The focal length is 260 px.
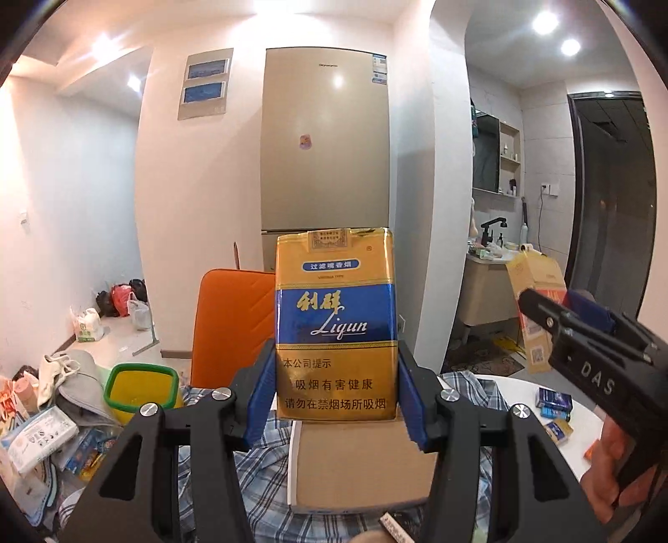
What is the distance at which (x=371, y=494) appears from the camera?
255 mm

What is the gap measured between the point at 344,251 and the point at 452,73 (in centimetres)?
144.9

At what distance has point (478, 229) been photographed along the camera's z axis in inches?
64.15

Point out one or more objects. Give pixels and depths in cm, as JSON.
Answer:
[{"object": "open cardboard box", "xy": [359, 464], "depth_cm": 30.7}, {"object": "fridge", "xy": [326, 138], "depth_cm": 88.2}, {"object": "blue plaid cloth", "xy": [259, 480], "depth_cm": 27.1}]

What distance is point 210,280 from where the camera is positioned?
642mm

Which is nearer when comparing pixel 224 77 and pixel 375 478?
pixel 375 478

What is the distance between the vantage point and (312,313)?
0.105 m

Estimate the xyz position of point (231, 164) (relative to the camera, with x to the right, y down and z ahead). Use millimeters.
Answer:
(-586, -659, 1294)

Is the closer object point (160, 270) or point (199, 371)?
point (199, 371)

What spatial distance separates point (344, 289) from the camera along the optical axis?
0.105m

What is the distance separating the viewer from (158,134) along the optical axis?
1131 millimetres

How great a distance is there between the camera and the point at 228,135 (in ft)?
4.046

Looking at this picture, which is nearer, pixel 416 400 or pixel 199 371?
pixel 416 400

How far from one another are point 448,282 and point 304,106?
1.079 m

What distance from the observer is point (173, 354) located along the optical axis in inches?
63.04

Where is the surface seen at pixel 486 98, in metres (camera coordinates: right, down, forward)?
(1.189, -1.393, 1.345)

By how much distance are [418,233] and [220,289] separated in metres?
1.022

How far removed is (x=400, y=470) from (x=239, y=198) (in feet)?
4.781
